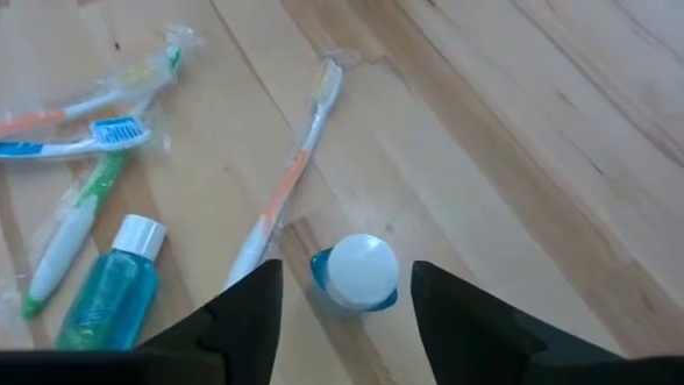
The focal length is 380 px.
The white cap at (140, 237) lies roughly 13 centimeters from the fingertips.
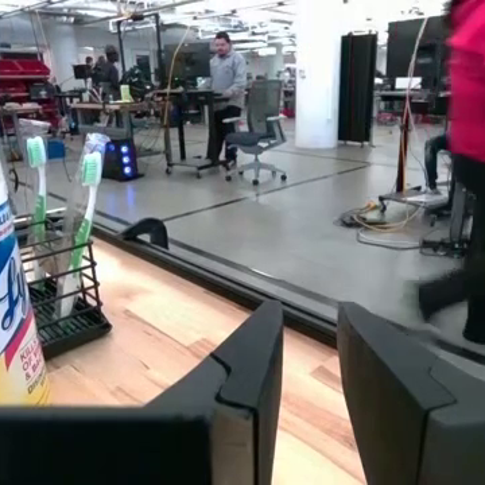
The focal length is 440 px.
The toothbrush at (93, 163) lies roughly 34 centimeters from the fingertips.
